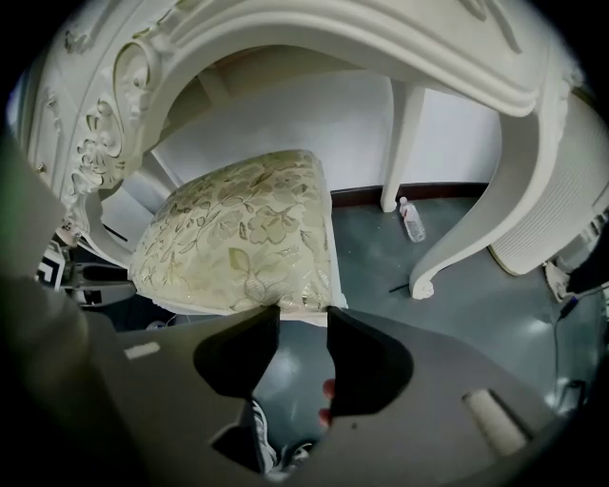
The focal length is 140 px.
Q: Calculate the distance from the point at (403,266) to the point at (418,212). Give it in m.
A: 0.299 m.
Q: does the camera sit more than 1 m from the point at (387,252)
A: No.
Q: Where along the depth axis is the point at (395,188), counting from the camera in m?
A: 0.466 m.
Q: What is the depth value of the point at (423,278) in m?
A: 0.315 m.
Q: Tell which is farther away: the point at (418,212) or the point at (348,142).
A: The point at (418,212).
